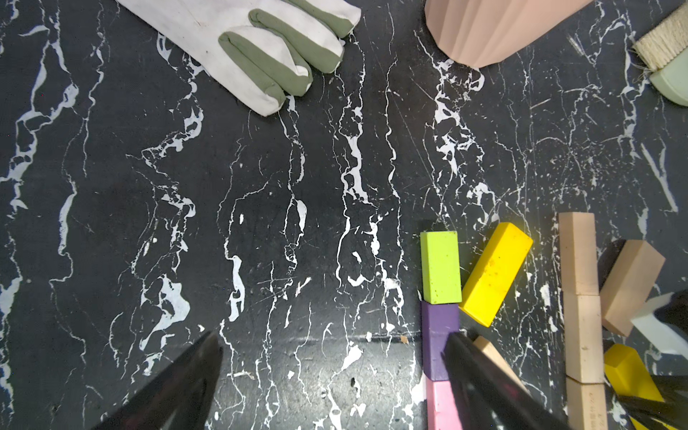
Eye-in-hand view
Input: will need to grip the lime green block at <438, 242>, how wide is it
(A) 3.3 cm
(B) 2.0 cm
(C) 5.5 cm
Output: (A)
